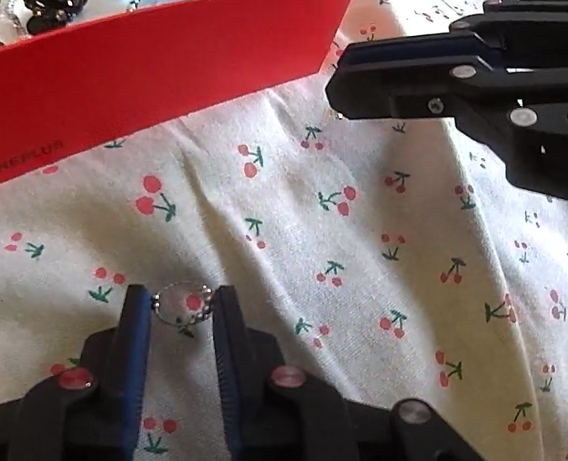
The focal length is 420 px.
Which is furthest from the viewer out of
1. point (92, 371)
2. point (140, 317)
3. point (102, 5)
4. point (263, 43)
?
point (263, 43)

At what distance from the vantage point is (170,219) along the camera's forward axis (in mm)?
140

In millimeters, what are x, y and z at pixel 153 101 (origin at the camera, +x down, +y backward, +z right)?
(-47, -142, -47)

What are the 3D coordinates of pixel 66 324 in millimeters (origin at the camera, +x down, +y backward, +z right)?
(30, -113, -65)

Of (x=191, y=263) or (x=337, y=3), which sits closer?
(x=191, y=263)

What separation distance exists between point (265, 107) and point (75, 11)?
9.0cm

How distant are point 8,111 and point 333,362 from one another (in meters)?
0.130

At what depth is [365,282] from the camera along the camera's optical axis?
155 millimetres

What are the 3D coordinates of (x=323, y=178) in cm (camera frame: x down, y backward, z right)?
(-2.1, -17.2, 1.7)

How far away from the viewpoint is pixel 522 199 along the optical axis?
205 mm

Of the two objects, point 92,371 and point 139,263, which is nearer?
point 92,371

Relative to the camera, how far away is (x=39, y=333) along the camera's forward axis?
0.356 feet

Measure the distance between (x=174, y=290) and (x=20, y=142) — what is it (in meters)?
0.071

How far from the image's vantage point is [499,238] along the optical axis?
18.3cm

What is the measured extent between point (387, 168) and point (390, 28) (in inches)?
3.53

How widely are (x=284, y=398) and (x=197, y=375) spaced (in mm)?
51

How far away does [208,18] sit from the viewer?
12.4 cm

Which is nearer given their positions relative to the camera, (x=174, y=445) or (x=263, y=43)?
(x=174, y=445)

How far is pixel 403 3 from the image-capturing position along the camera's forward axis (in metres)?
0.264

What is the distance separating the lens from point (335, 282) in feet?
0.497

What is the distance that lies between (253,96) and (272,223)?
6.1cm

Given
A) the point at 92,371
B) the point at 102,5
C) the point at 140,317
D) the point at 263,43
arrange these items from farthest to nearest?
the point at 263,43 > the point at 102,5 > the point at 140,317 > the point at 92,371

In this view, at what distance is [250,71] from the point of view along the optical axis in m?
0.164
